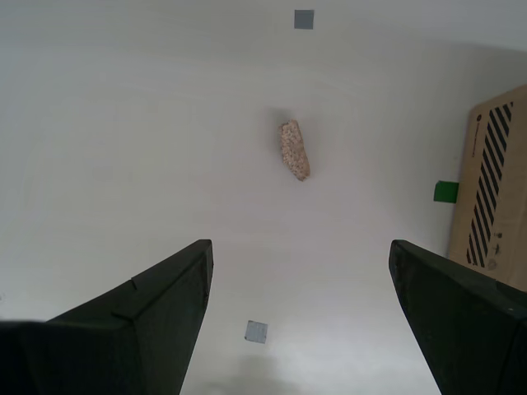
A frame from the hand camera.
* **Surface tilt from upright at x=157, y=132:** 90 deg
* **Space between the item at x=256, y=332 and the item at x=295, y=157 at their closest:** 17.7 centimetres
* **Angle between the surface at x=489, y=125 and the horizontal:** 88 deg
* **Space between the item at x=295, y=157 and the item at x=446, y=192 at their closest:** 15.3 centimetres
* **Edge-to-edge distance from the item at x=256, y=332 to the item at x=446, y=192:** 24.9 centimetres
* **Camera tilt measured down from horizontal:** 87 deg
